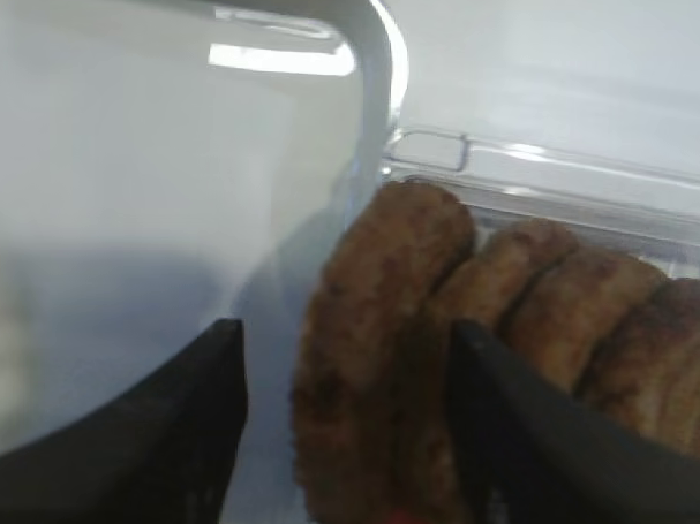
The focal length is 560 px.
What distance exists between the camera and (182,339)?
0.636 feet

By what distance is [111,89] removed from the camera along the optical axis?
18.3 cm

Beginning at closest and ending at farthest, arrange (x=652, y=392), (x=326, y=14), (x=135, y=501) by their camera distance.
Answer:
(x=135, y=501), (x=652, y=392), (x=326, y=14)

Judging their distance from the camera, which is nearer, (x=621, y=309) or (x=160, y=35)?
(x=621, y=309)

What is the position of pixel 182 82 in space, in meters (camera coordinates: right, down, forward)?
(-0.054, -0.059, 0.182)

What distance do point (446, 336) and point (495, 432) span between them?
0.137 ft

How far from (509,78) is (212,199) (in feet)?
0.34

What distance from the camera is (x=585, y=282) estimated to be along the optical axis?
13.7 centimetres

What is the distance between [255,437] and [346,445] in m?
0.10

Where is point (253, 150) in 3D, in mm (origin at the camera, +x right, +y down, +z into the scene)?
(-32, -37, 185)

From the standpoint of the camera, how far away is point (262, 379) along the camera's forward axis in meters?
0.20

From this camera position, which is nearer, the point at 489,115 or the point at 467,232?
the point at 467,232

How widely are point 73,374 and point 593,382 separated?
0.540 feet

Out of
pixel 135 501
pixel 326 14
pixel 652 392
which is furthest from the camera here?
pixel 326 14

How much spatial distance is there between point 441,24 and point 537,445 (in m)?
0.15

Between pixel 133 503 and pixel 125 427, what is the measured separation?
0.52 inches

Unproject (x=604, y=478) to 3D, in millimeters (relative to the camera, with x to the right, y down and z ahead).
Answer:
(27, 23, 61)

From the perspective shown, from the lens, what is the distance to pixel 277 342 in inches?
7.61

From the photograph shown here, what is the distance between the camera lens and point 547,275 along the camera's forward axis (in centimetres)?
13.8

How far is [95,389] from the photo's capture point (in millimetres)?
197

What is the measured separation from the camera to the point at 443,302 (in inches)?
5.19

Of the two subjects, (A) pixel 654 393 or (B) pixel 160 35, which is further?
(B) pixel 160 35

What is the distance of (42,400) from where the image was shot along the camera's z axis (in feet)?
0.65
